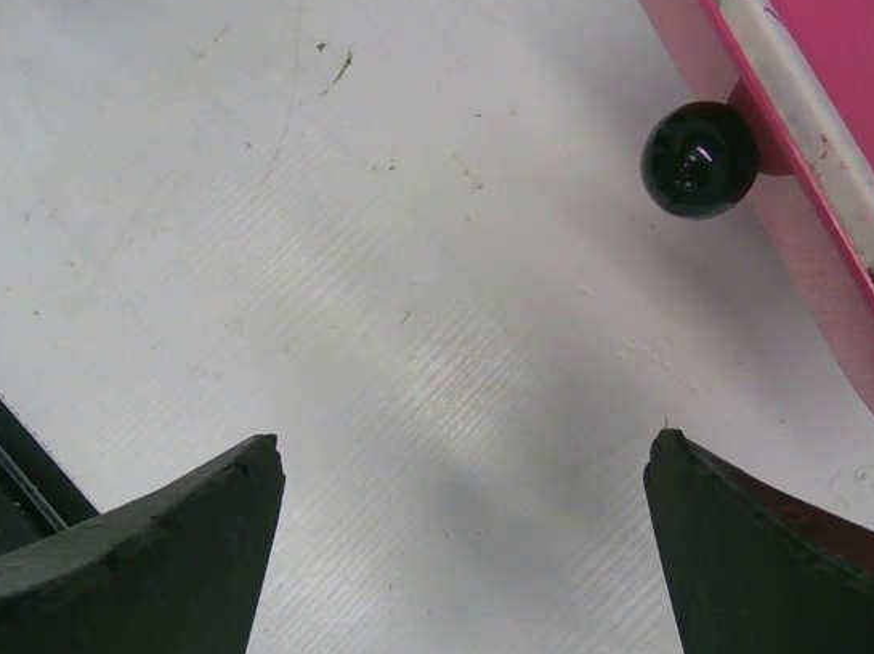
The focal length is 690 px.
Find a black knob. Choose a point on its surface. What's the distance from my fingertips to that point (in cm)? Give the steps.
Where the fingertips would meet: at (463, 451), depth ≈ 14.9 cm
Black knob: at (701, 162), depth ≈ 17.6 cm
Ahead = object depth − fingertip depth = 17.6 − 14.9 = 2.7 cm
Right of the fingertips ≈ 6.0 cm
Down from the fingertips ≈ -7.0 cm
Total distance = √(ahead² + right² + down²) = √(2.7² + 6.0² + (-7.0)²) = 9.6 cm
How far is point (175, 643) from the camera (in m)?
0.095
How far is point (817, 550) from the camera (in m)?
0.084
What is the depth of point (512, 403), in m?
0.315
